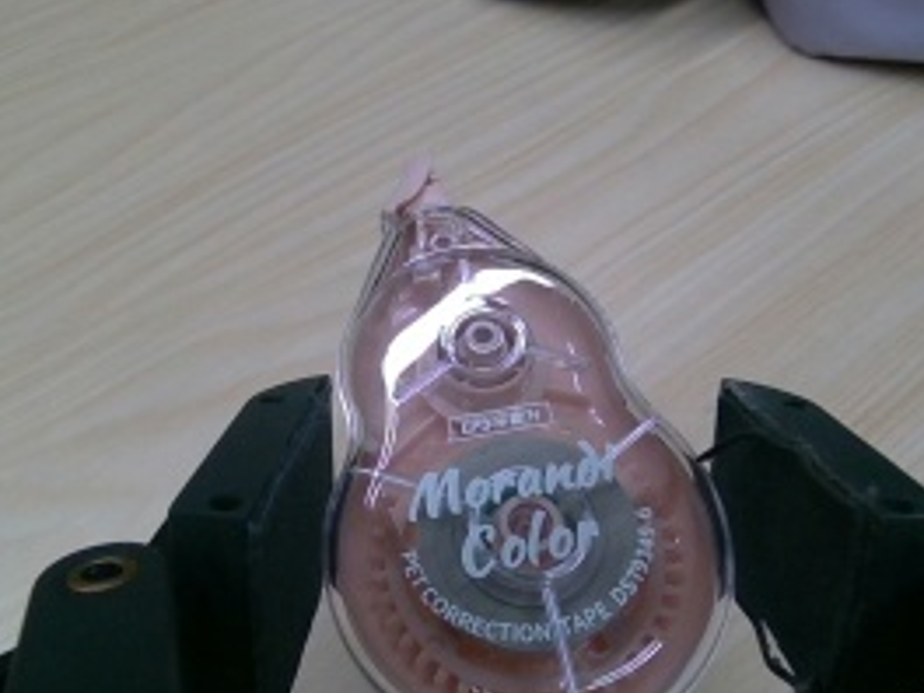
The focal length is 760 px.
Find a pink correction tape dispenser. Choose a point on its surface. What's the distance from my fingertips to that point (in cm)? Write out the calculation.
Where the fingertips would meet: pixel (527, 449), depth ≈ 11.4 cm
Pink correction tape dispenser: pixel (530, 547), depth ≈ 7.7 cm
Ahead = object depth - fingertip depth = 7.7 - 11.4 = -3.7 cm
Right of the fingertips ≈ -0.3 cm
Down from the fingertips ≈ 0.8 cm
Straight-line distance = √(ahead² + right² + down²) = √((-3.7)² + (-0.3)² + 0.8²) = 3.8 cm
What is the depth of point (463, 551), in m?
0.077
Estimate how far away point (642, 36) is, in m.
0.261
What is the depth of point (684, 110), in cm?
23.7
